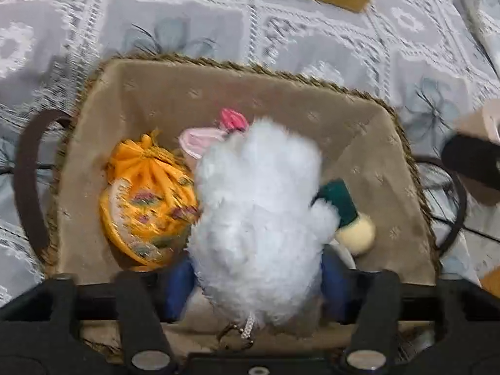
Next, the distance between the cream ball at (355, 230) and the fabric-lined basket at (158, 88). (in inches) Approximately 6.6 inches.
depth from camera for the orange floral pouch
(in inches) Around 8.3 inches.
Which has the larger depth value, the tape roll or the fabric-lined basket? The fabric-lined basket is further.
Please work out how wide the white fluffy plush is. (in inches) It's about 2.1 inches across.
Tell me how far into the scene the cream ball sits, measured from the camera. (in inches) Looks like 9.9 inches.
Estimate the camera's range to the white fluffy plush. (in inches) The depth is 5.1 inches.
